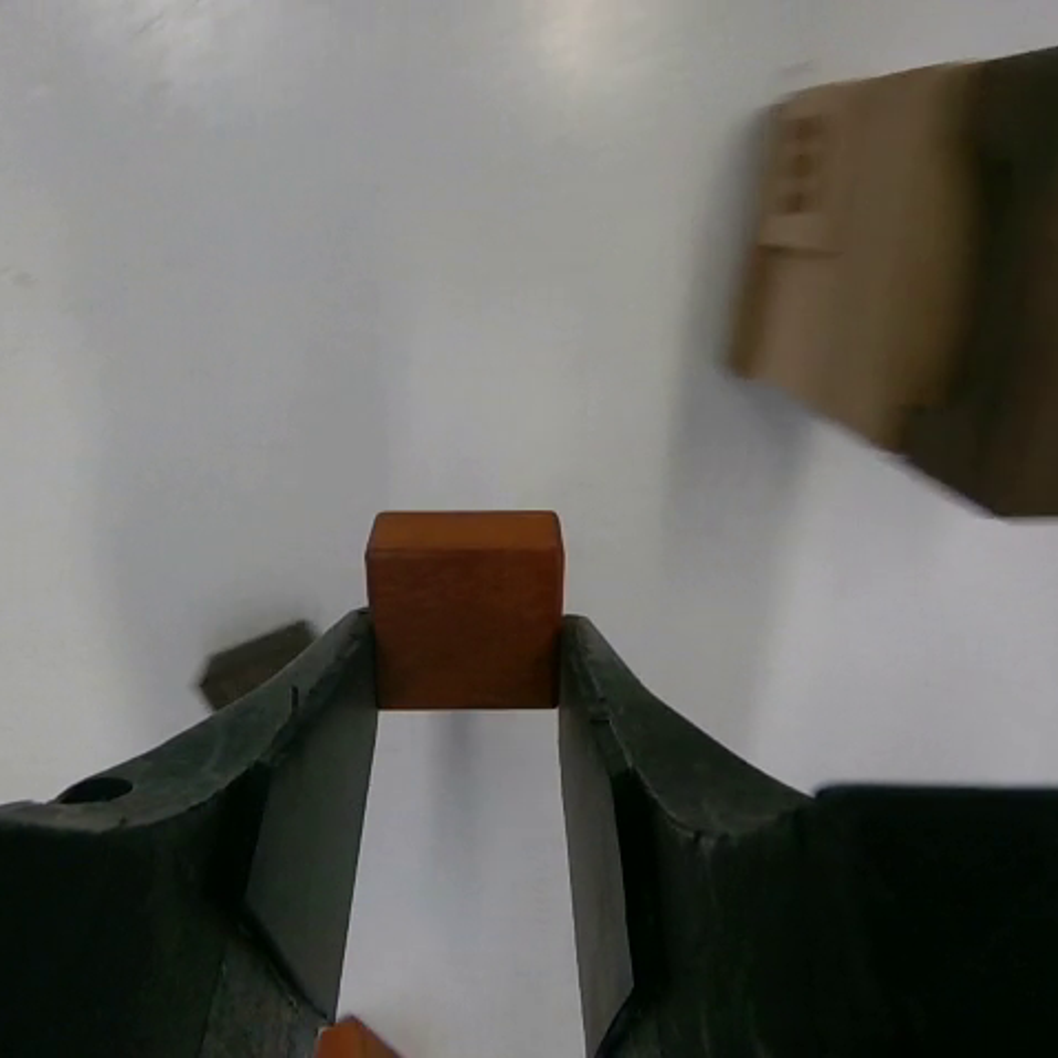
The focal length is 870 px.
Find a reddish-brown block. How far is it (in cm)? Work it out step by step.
Location: (464, 610)
Edge pixels: (463, 513), (463, 710)
Span in pixels = 710 - 513 = 197 px
Actual span ≈ 3.1 cm
Depth = focal length × actual span / span in pixels = 870 × 3.1 / 197 = 13.7 cm
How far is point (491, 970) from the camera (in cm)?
29.2
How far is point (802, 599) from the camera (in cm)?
25.1
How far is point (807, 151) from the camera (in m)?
0.164
